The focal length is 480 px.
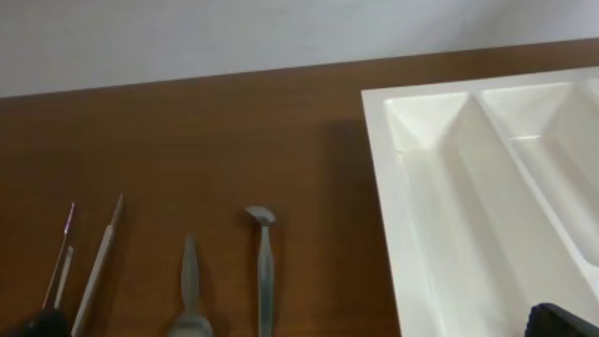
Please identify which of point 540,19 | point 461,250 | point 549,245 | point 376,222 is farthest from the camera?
point 540,19

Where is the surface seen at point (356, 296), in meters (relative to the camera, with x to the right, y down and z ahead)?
(0.036, 0.080, 0.299)

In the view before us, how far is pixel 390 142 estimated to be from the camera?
13.98 inches

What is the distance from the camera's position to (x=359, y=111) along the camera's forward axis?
49.7 cm

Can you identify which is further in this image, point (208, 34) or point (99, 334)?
point (208, 34)

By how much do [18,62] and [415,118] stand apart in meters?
0.530

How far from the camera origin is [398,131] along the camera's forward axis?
1.361ft

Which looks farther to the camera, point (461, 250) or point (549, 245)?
point (461, 250)

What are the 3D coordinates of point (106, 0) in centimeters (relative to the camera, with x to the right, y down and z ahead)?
(-23.7, -20.6, 58.3)

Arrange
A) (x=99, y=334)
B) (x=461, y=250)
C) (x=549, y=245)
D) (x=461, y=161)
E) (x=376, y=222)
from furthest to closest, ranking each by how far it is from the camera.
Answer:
(x=461, y=161) > (x=376, y=222) > (x=461, y=250) > (x=99, y=334) > (x=549, y=245)

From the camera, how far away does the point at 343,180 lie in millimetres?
402

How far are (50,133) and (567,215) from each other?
525 mm

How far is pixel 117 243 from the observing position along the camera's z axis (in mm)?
371

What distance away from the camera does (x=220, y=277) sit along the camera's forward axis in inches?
12.92

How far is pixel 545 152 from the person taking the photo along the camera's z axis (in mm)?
400

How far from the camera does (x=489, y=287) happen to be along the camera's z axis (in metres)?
0.297

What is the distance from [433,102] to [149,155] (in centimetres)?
27.6

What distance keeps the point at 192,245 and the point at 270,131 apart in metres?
0.166

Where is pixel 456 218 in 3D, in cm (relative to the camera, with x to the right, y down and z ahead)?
(11.6, 3.7, 35.0)

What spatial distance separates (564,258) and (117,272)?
0.947ft

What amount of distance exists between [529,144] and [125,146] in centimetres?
38.9

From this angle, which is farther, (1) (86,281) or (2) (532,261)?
(1) (86,281)

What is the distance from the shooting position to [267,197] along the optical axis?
1.294 ft
